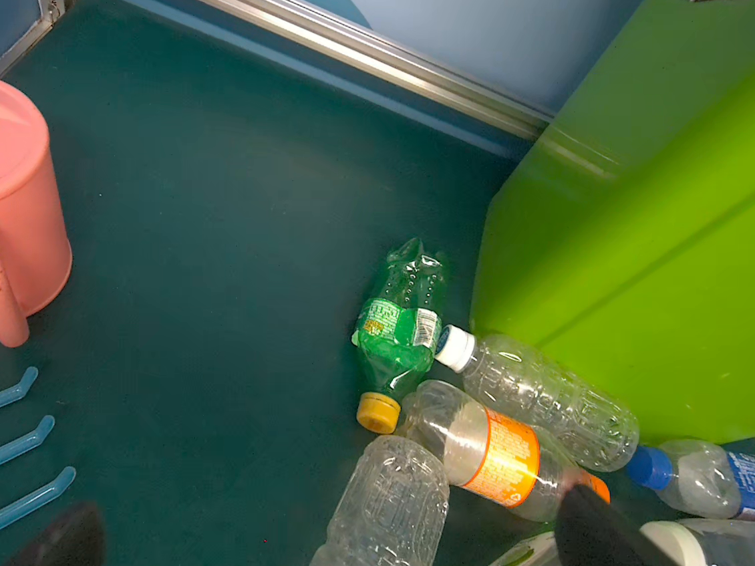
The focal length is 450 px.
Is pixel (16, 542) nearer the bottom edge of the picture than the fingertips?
Yes.
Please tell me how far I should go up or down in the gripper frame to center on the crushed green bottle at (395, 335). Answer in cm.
For the arm to point straight at the crushed green bottle at (395, 335), its up/down shift in the gripper's own frame is 12.3 cm down.
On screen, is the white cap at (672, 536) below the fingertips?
Yes.
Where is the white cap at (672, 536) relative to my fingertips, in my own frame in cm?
Head 25.5 cm right, 22.2 cm down and 13.9 cm forward.
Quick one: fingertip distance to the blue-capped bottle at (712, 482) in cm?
About 43.3 cm.
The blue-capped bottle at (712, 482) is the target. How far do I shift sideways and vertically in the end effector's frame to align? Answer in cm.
The alignment correction needed for the blue-capped bottle at (712, 482) in the gripper's own frame is 32.1 cm right and 22.6 cm down.
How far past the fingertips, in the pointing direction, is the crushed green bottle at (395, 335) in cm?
About 23.0 cm, forward only.
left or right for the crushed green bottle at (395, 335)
Should be right.
